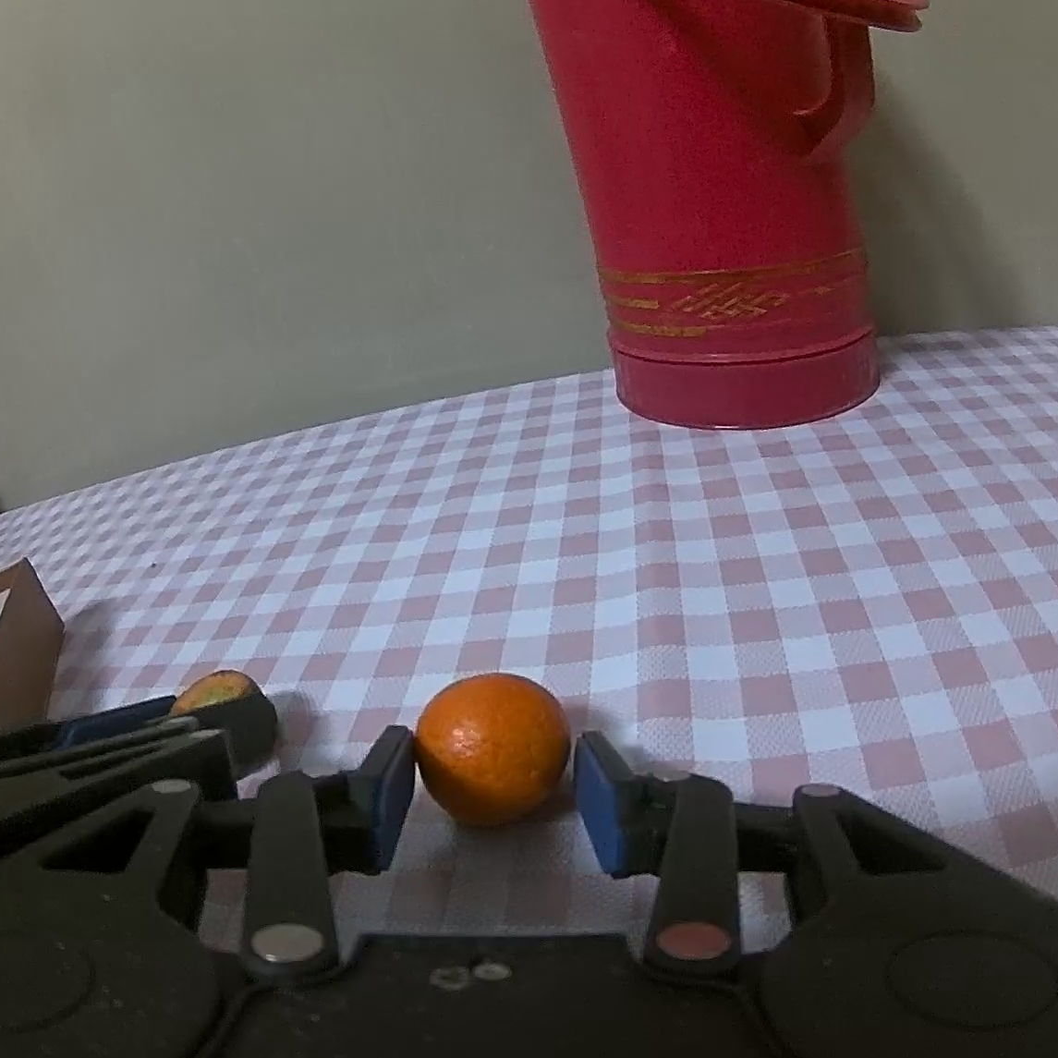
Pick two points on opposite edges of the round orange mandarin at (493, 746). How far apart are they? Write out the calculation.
Real size ≈ 3.2 cm
Opposite edges: (479, 674), (509, 823)
Apparent size = sqrt((509 - 479)^2 + (823 - 674)^2) = 152 px
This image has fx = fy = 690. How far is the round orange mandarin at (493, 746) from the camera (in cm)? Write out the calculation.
Distance = focal length * real size / apparent size = 690 * 3.2 / 152 = 14.5 cm
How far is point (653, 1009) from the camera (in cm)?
4.8
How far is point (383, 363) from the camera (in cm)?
47.9
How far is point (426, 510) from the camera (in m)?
0.321
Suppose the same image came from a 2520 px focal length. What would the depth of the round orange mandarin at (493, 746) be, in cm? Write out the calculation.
Distance = focal length * real size / apparent size = 2520 * 3.2 / 152 = 53.1 cm
